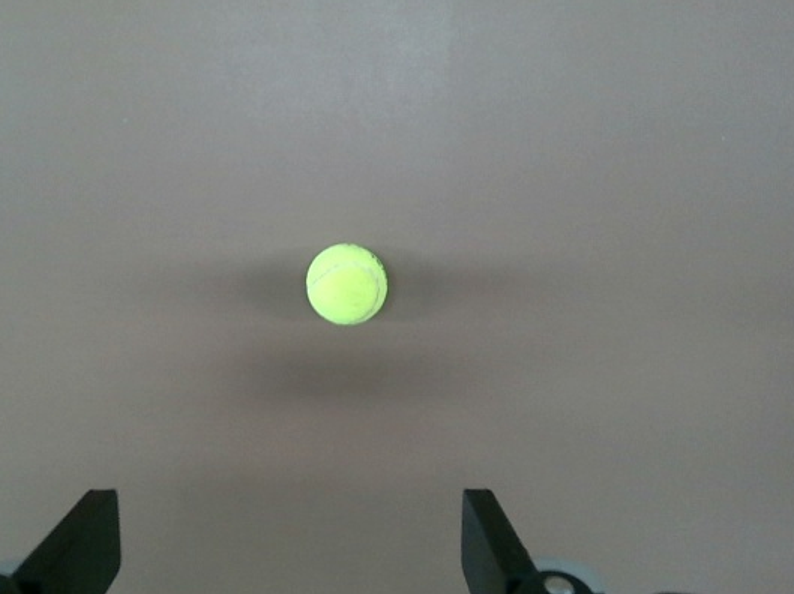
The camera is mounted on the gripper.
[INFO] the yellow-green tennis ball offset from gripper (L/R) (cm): 2 to the right
